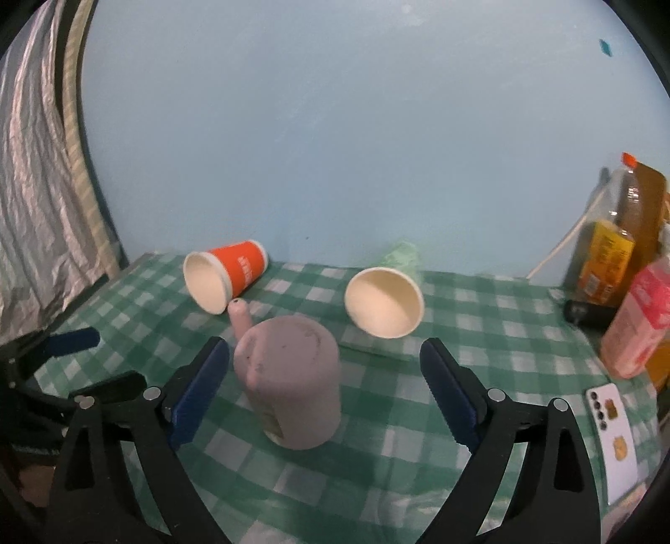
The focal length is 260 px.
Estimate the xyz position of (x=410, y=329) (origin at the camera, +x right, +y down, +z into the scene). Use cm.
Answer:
(9.2, 6.3, 26.8)

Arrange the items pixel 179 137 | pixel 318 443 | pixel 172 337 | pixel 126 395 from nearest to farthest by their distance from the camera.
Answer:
pixel 126 395
pixel 318 443
pixel 172 337
pixel 179 137

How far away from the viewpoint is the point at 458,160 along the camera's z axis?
29.2 cm

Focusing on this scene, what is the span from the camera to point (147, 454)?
41 mm

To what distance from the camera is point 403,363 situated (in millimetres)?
252

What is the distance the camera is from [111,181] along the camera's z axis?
1.476 feet

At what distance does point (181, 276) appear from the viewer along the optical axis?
0.41 m

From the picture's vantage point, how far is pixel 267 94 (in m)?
0.30

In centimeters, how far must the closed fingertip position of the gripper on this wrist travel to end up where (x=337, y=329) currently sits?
17.7

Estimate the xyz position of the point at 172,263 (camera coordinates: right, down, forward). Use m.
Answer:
(-0.309, -0.019, 0.459)

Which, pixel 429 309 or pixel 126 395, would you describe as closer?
pixel 126 395

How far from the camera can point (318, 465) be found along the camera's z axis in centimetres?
16.5

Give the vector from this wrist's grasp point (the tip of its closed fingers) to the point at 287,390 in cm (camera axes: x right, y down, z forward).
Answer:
(-2.2, 2.9, 0.4)

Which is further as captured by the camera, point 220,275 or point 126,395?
point 220,275

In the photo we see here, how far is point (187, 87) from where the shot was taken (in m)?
0.31

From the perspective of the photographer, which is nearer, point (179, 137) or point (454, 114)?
point (454, 114)

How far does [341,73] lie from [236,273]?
303 mm

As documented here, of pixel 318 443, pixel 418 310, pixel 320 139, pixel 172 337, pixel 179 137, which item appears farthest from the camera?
pixel 179 137

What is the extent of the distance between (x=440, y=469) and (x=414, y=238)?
0.31 m

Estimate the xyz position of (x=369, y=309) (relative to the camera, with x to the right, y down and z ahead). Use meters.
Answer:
(0.052, 0.045, 0.307)

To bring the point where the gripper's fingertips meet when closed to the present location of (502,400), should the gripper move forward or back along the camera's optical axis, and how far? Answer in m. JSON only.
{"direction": "back", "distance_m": 0.067}

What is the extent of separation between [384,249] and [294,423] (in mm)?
295

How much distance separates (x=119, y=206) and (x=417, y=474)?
0.75 metres

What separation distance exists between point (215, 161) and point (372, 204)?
26.5 centimetres

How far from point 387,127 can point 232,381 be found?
356mm

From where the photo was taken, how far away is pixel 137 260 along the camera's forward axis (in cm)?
48.0

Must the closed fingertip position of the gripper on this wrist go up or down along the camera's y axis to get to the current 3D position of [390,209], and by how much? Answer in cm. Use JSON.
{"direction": "up", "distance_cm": 12.6}
